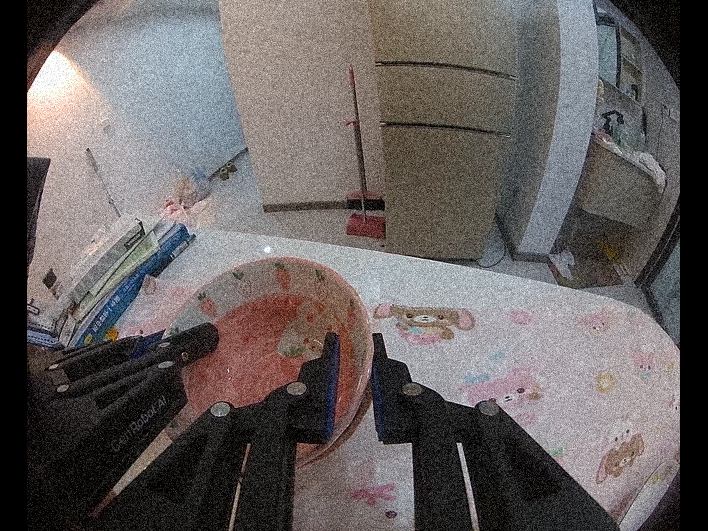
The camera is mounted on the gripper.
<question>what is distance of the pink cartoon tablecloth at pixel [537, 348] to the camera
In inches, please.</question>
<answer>7.3</answer>
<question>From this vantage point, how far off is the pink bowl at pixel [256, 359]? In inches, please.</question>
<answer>5.8</answer>
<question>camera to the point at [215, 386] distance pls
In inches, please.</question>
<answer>4.9</answer>
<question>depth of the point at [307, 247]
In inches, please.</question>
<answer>12.3</answer>
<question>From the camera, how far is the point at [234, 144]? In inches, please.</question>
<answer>110.8</answer>
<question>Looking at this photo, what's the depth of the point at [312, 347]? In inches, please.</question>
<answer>6.1</answer>
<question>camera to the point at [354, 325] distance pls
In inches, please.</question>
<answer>4.8</answer>
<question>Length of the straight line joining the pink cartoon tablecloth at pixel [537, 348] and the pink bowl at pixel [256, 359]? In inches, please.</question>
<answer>9.5</answer>
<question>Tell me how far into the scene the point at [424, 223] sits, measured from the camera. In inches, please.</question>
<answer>43.8</answer>
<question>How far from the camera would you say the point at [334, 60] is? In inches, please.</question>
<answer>37.8</answer>
